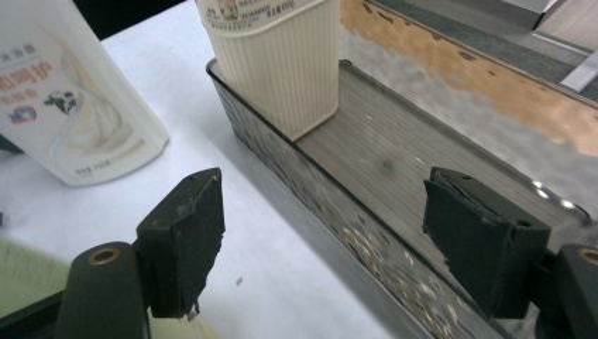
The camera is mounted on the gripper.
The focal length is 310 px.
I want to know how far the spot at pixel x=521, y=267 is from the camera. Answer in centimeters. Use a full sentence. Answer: The distance between the lens and the spot at pixel x=521, y=267 is 6.9 centimeters.
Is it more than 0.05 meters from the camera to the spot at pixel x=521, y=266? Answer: yes
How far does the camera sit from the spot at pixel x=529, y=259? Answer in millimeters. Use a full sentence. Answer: Measured from the camera, the spot at pixel x=529, y=259 is 68 millimeters away.
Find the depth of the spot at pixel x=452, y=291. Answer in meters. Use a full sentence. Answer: The camera sees the spot at pixel x=452, y=291 at a depth of 0.122 meters.
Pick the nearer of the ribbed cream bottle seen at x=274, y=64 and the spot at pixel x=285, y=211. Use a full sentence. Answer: Weighing the ribbed cream bottle seen at x=274, y=64 against the spot at pixel x=285, y=211 for camera distance, the nearer is the ribbed cream bottle seen at x=274, y=64.
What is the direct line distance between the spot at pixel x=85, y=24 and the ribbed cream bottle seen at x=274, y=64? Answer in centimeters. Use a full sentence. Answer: Between the spot at pixel x=85, y=24 and the ribbed cream bottle seen at x=274, y=64, the distance is 12.5 centimeters.
